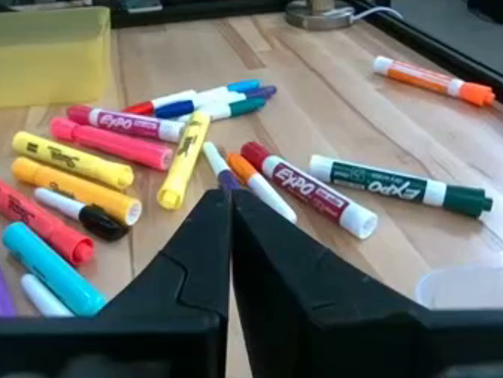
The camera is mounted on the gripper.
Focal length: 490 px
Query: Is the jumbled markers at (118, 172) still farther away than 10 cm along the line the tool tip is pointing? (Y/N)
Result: Y
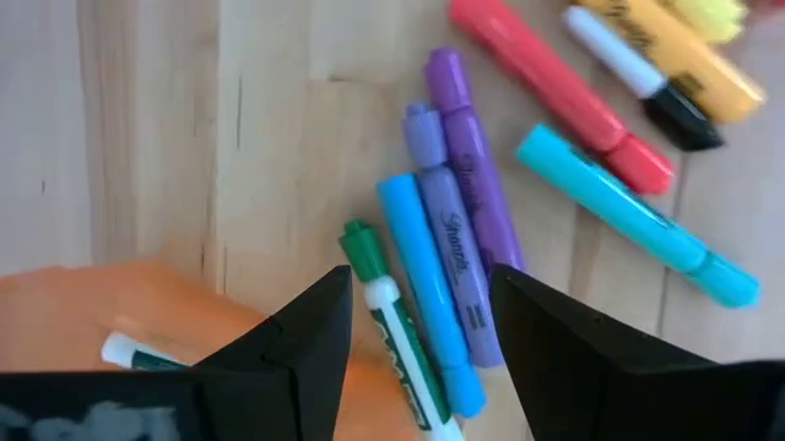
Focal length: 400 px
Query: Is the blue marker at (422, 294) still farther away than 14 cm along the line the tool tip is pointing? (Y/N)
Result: N
